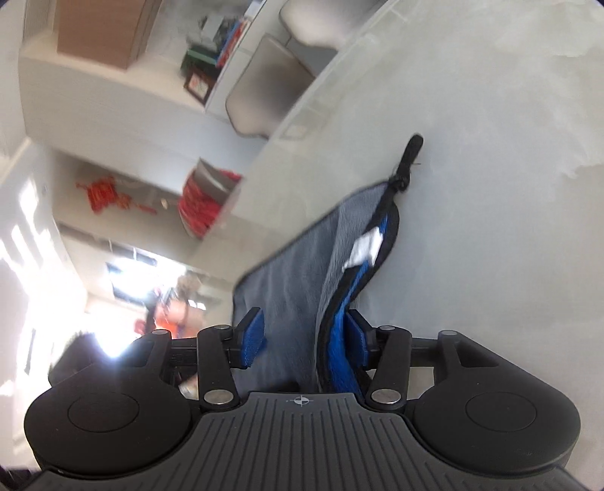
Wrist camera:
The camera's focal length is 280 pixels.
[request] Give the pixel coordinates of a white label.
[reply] (362, 250)
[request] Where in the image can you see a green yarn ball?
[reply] The camera can't see the green yarn ball from here.
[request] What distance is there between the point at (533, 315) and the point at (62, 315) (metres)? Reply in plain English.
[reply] About 4.37 meters.
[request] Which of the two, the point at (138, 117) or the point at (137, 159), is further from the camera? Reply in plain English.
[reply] The point at (137, 159).
